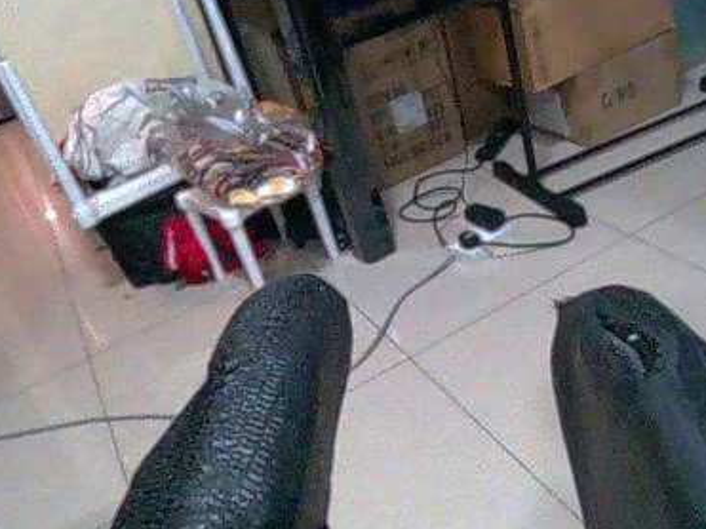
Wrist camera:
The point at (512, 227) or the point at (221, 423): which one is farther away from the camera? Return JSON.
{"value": "point at (512, 227)"}

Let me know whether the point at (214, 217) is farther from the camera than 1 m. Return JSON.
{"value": true}

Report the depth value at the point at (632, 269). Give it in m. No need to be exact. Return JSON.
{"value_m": 1.5}

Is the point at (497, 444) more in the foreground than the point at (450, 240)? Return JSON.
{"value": true}

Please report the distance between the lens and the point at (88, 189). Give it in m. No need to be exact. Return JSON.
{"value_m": 1.8}

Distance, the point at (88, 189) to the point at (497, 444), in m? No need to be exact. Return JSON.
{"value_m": 1.1}

